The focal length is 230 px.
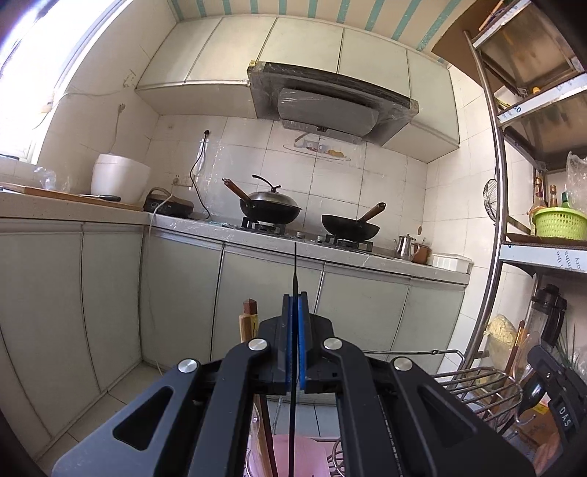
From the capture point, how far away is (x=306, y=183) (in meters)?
1.388

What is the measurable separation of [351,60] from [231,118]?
0.877 metres

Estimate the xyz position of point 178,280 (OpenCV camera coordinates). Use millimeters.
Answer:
(-466, 155, 825)

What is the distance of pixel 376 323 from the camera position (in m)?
0.863

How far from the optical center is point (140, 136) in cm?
119.1

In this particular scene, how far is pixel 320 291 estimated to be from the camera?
33.45 inches

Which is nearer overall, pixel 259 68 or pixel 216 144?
pixel 259 68

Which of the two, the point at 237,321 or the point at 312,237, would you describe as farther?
the point at 312,237

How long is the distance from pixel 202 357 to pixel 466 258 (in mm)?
1316

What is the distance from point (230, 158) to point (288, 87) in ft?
1.942

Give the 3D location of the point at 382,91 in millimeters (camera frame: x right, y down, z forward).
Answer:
(436, -737, 867)

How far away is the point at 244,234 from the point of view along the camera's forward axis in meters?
0.821

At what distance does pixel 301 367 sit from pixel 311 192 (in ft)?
4.502

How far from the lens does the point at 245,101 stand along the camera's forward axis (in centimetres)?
113.7

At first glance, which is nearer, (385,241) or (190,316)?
(190,316)

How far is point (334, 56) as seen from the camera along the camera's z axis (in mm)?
963

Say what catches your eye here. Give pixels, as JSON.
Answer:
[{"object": "thin black rod", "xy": [294, 279]}]

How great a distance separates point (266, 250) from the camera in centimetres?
83.5
